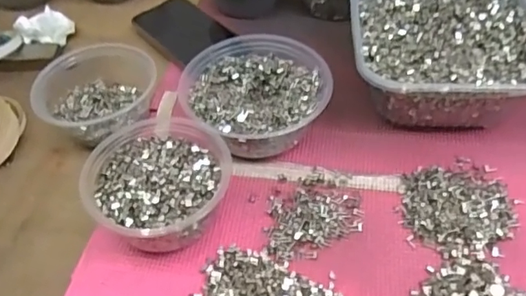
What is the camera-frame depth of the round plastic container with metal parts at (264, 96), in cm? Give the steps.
Opposite edges: (177, 90), (333, 90)
Physical size across the view: about 15.0 cm
Apparent size = 333 - 177 = 156 px
Focal length: about 520 px
Depth = focal length * physical size / apparent size = 520 * 15.0 / 156 = 50.0 cm
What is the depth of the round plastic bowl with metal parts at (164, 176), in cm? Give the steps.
Opposite edges: (78, 183), (229, 183)
Physical size across the view: about 12.5 cm
Apparent size = 229 - 78 = 151 px
Depth = focal length * physical size / apparent size = 520 * 12.5 / 151 = 43.0 cm
